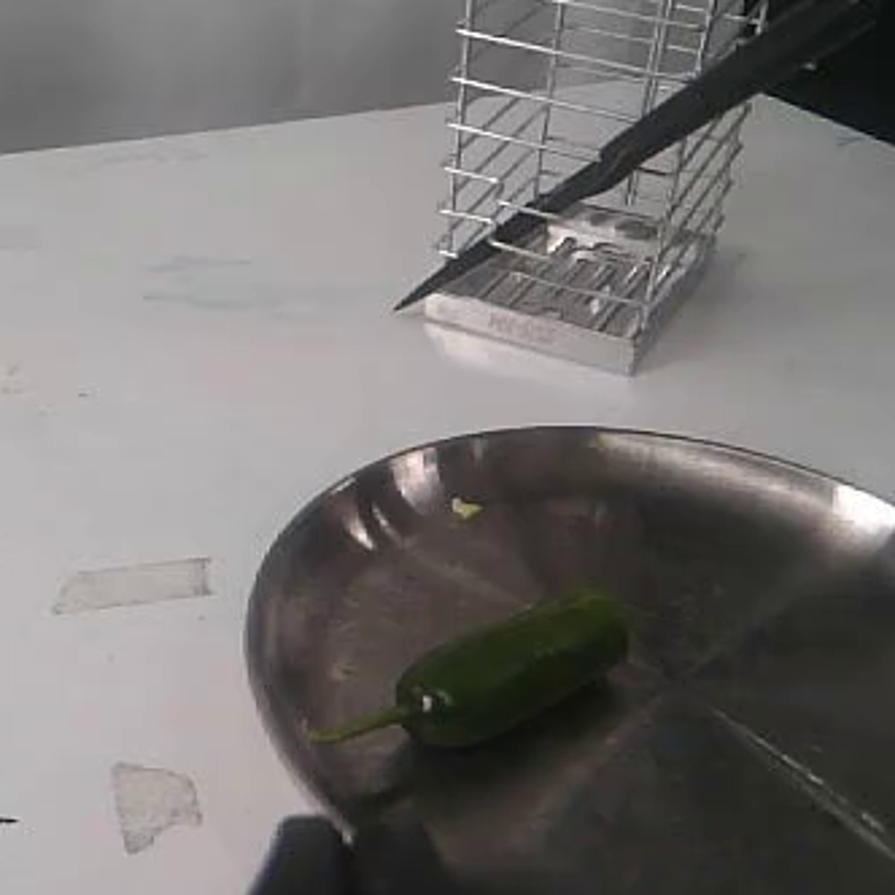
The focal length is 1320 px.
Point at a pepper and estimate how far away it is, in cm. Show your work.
Pixel: (510, 667)
Edge pixels: (355, 740), (623, 627)
Size in the image = √((623 − 355)² + (740 − 627)²) = 291 px
Physical size ≈ 8.4 cm
Depth = focal length × physical size ÷ size in the image = 1320 × 8.4 ÷ 291 = 38.1 cm
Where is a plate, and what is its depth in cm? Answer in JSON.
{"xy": [874, 780], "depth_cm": 36.5}
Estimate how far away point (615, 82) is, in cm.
95.4
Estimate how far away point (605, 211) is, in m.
0.71
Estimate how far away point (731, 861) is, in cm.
33.7
